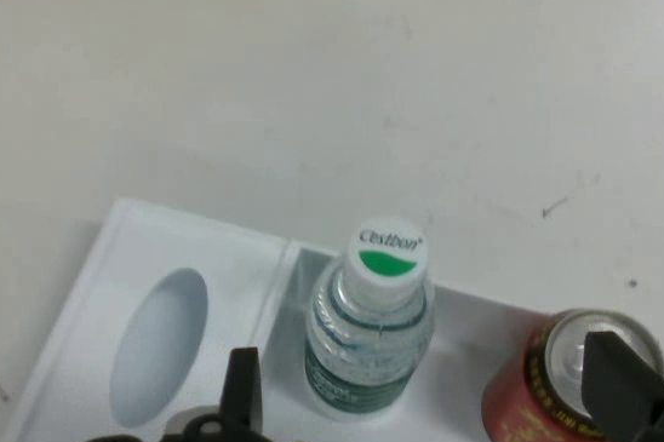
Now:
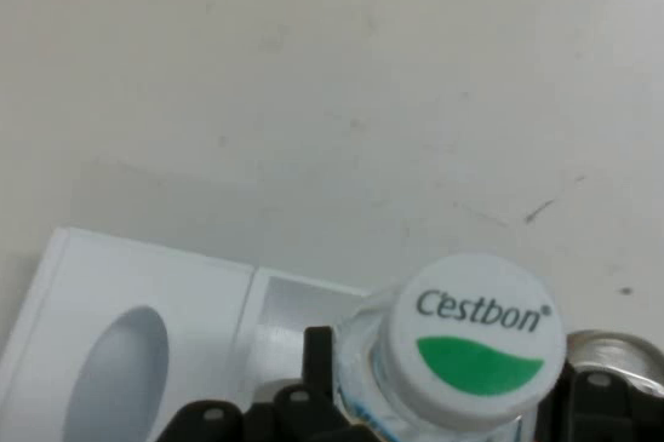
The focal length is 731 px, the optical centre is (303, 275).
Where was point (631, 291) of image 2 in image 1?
[636, 283]
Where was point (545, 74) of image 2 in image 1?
[570, 80]
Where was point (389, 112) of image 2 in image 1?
[420, 108]
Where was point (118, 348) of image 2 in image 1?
[163, 303]
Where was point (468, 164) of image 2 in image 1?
[491, 160]
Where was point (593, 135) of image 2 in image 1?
[611, 138]
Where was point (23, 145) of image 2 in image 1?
[87, 124]
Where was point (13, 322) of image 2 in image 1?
[71, 281]
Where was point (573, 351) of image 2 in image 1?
[566, 325]
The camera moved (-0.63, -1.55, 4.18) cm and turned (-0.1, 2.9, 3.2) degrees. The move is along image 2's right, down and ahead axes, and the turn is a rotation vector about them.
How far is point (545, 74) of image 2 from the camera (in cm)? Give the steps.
Match in image 1: (570, 80)
Lens distortion: small
With the camera's turn undone = (570, 80) rotated by (0.1, -2.9, -3.2) degrees = (518, 69)
Shift in x = 518 - 545 = -27 px
Pixels from centre = 518 - 303 = 215 px
Depth = (focal length × move right - pixels from centre × move ahead) / shift = (731 × (-0.63) - 215 × 4.18) / (-27) = (-460.53 - 898.7) / (-27) = -1359.23 / (-27) = 50.3 cm
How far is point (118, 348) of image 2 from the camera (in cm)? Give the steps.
Match in image 1: (163, 303)
Lens distortion: small
With the camera's turn undone = (163, 303) rotated by (0.1, -2.9, -3.2) degrees = (126, 311)
Shift in y = 311 - 348 = -37 px
Pixels from centre = 311 - 275 = 36 px
Depth = (focal length × move down - pixels from centre × move ahead) / shift = (731 × (-1.55) - 36 × 4.18) / (-37) = (-1133.05 - 150.48) / (-37) = -1283.53 / (-37) = 34.7 cm
